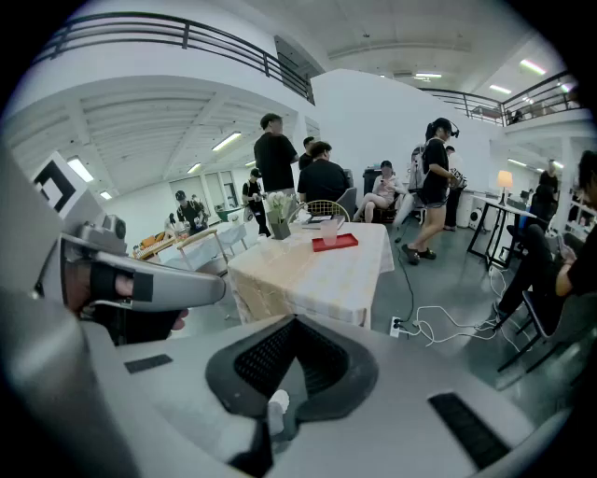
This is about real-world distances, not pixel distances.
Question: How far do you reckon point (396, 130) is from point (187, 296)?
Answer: About 3.755 meters apart.

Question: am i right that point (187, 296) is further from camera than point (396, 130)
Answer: no

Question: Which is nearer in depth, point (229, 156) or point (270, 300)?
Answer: Closer: point (270, 300)

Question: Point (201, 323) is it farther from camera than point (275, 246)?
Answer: yes

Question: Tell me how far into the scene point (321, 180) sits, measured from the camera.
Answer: 1.233 meters or so.

